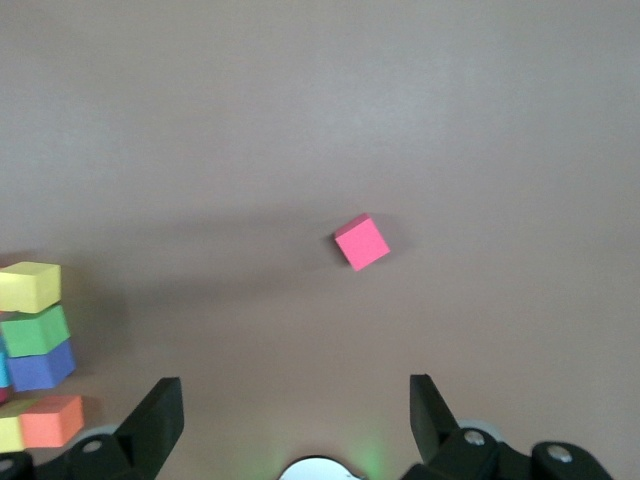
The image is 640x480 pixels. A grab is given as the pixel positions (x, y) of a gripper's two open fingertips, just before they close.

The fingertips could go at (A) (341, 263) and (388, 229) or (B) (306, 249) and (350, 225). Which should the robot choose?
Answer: A

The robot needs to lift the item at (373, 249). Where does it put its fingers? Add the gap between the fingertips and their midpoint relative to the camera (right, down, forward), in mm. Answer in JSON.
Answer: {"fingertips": [[339, 253], [383, 226]], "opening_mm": 80, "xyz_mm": [59, -2, 599]}

